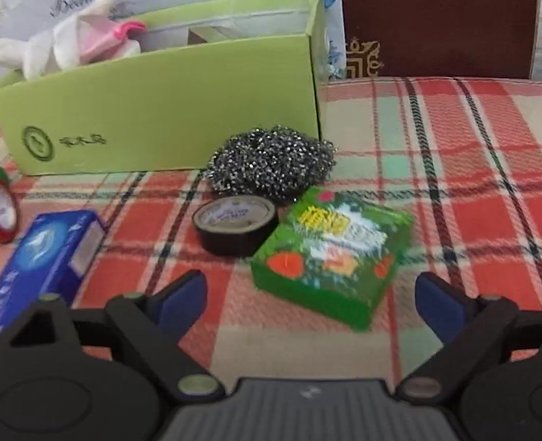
The distance separating the point at (338, 211) and the green floral box at (334, 256) is roughly 3.0 cm.
The distance separating the point at (311, 313) and the point at (170, 69) is roughly 15.9 cm.
The distance separating the point at (376, 20) and the point at (210, 94) is roughly 20.6 cm.
The distance separating the point at (229, 375) and the point at (476, 143) is roughly 21.7 cm.
